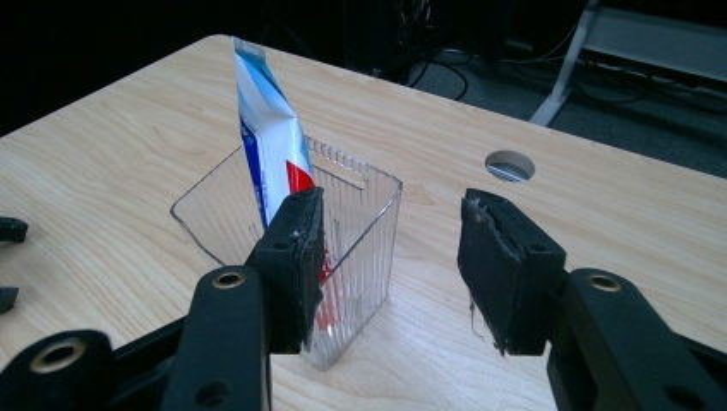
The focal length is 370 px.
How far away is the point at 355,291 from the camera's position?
0.22 metres

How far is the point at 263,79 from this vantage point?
0.683 ft

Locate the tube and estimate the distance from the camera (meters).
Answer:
(268,146), 0.225 meters

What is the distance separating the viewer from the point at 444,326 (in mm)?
271

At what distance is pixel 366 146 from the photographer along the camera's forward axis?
0.42 m

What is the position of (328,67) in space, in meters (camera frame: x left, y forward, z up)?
(0.051, 0.545, 0.202)

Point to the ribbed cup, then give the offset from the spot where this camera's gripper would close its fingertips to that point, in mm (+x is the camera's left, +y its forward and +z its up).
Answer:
(355, 220), offset (14, 149, -4)

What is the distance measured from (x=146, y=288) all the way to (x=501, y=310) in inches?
12.11

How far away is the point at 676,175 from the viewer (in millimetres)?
367

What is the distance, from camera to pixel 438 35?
1.87 meters

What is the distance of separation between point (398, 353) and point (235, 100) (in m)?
0.39

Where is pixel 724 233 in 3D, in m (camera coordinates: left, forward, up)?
(-0.309, 0.316, -0.024)

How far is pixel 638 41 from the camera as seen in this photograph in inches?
52.10

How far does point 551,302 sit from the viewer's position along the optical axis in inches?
2.85

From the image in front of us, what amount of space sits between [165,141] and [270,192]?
0.29 metres

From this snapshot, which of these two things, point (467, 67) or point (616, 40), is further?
point (467, 67)

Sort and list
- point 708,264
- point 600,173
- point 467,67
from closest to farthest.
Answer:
point 708,264 < point 600,173 < point 467,67

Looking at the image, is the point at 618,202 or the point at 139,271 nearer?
the point at 139,271

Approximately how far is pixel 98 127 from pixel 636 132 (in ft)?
5.78
